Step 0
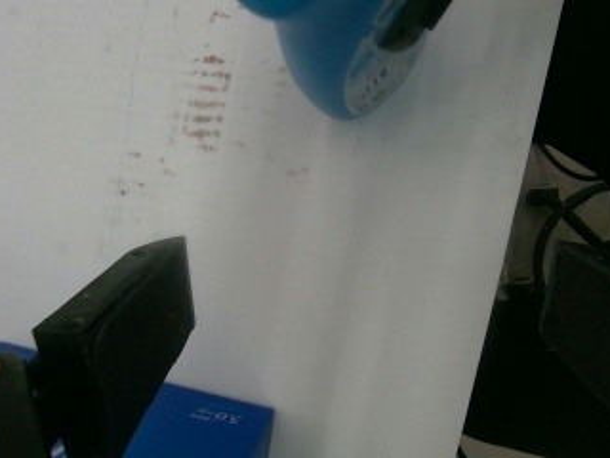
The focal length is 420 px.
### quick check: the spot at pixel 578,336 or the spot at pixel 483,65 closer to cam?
The spot at pixel 578,336.

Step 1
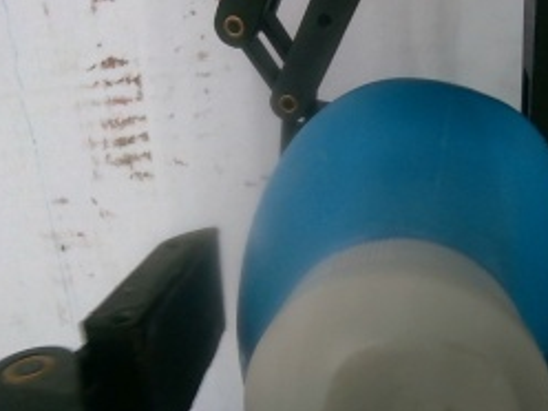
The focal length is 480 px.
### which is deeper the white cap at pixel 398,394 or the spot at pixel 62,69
The spot at pixel 62,69.

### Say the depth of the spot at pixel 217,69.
Roughly 282 mm.

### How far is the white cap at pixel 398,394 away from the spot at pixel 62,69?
Roughly 302 mm.

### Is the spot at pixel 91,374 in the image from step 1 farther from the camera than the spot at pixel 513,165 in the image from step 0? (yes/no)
No.

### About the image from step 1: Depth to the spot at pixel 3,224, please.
Roughly 334 mm.

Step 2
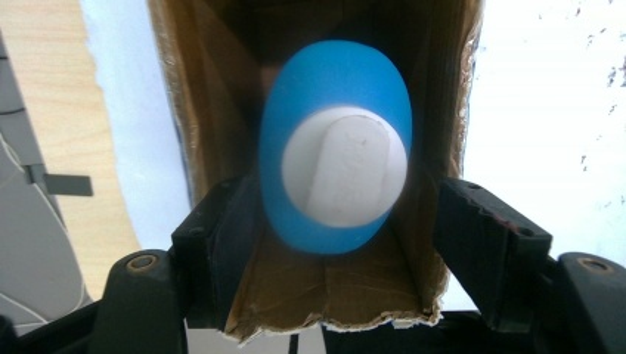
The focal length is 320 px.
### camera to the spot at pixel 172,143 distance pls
Roughly 292 mm.

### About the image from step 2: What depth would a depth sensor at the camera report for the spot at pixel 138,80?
Roughly 268 mm.

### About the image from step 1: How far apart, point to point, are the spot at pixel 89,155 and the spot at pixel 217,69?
Roughly 97 mm.

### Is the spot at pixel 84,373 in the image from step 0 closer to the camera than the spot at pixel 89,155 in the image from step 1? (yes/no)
Yes.

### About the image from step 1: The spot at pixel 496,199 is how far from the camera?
Roughly 76 mm.

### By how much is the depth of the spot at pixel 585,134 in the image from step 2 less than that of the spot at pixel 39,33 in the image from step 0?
46 mm.

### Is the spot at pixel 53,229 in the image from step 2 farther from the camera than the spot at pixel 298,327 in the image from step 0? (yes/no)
Yes.

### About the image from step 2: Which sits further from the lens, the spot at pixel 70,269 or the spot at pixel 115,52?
The spot at pixel 70,269.

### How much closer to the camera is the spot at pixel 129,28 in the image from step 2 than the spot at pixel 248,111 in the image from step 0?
72 mm.

